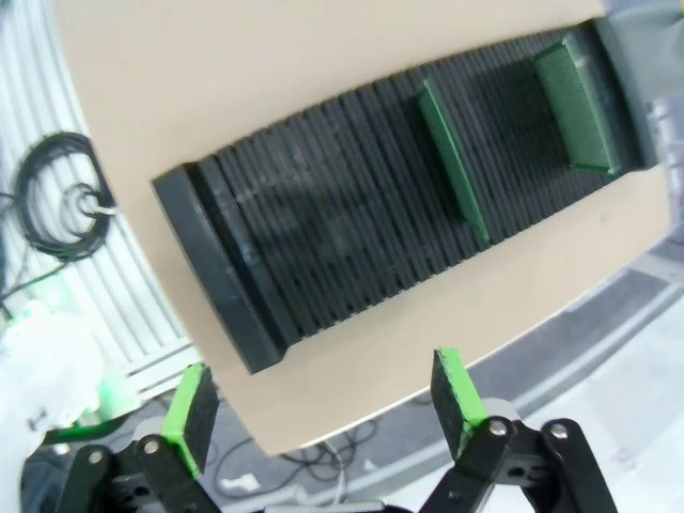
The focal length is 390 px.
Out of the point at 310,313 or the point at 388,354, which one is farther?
the point at 388,354

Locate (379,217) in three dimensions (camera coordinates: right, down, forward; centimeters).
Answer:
(3.1, -4.0, 31.9)

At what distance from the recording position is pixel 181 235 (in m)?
0.28

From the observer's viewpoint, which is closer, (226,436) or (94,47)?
(94,47)

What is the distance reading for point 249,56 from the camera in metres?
0.30

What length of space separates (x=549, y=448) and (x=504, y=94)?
0.32 m

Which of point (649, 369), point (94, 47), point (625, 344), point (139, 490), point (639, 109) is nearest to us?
point (139, 490)

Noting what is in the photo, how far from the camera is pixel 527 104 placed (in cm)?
31.7

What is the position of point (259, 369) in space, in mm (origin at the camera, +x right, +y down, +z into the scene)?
(-68, 84, 303)

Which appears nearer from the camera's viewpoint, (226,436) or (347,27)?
(347,27)

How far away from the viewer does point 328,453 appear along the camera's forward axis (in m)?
1.40

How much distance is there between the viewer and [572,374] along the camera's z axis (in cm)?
149.7

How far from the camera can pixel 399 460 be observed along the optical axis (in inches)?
58.84

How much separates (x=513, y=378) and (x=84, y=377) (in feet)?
4.94

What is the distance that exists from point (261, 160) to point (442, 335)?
23.6cm

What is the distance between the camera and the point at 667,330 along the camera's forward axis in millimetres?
1354

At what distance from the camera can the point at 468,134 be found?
1.037ft

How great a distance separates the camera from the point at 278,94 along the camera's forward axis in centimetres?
31.0

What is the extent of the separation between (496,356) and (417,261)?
1.27 meters

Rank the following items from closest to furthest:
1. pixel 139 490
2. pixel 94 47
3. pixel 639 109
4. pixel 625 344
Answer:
pixel 139 490 < pixel 94 47 < pixel 639 109 < pixel 625 344

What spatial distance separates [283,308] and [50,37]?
0.53 metres

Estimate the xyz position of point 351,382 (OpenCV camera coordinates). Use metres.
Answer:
(0.008, 0.114, 0.370)

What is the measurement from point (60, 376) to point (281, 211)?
14.08 inches
